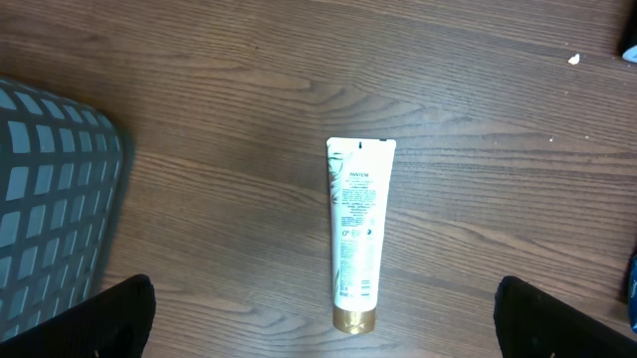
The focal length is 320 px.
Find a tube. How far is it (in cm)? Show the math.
Location: (358, 234)
Opposite edges: (361, 138), (361, 333)
Size in pixels = 333 - 138 = 195 px
Physical size ≈ 21.8 cm
Depth = focal length · physical size / size in pixels = 320 · 21.8 / 195 = 35.8 cm
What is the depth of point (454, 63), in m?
0.360
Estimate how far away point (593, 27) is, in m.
0.346
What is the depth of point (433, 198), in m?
0.376
